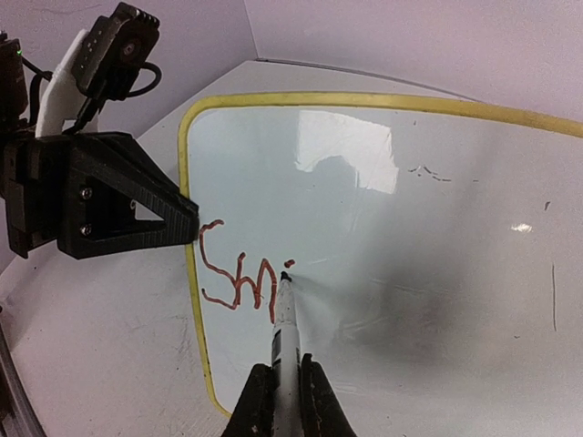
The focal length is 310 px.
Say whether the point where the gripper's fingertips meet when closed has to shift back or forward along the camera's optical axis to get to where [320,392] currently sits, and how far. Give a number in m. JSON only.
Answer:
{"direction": "back", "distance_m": 0.022}

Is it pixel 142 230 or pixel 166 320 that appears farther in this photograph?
pixel 166 320

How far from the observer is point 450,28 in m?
0.398

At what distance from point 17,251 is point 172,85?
0.541m

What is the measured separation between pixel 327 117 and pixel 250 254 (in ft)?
0.237

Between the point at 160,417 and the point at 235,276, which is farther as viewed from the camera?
the point at 160,417

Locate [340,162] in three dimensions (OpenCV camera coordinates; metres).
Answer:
(0.021, -0.022, 0.119)

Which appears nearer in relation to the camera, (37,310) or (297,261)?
(297,261)

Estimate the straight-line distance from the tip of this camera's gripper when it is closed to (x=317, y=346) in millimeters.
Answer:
57

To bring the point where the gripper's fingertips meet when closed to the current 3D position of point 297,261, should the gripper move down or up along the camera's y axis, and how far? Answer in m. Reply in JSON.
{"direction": "up", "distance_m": 0.033}

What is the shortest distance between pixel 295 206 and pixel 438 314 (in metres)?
0.078

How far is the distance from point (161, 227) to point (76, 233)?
0.051 metres

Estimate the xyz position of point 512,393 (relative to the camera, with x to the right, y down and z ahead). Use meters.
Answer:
(0.114, 0.087, 0.112)

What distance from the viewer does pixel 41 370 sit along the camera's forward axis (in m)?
0.258

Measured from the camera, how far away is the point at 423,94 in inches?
18.12

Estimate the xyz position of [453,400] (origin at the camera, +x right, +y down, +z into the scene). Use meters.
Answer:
(0.086, 0.092, 0.126)

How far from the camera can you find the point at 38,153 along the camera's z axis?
4.69 inches

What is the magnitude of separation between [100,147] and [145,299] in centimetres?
20.2

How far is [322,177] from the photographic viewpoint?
123mm

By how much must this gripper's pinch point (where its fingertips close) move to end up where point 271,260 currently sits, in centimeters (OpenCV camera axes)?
(-0.8, -3.2, 5.0)

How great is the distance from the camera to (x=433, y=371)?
12.7 centimetres

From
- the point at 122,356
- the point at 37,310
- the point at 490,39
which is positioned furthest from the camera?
the point at 490,39

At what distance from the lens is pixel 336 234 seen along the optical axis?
0.128m

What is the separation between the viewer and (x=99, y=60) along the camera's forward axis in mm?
127

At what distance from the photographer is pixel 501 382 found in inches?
4.45

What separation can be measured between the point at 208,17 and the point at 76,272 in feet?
1.829

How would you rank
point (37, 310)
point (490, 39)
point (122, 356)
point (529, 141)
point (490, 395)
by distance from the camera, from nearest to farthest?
point (529, 141) → point (490, 395) → point (122, 356) → point (37, 310) → point (490, 39)
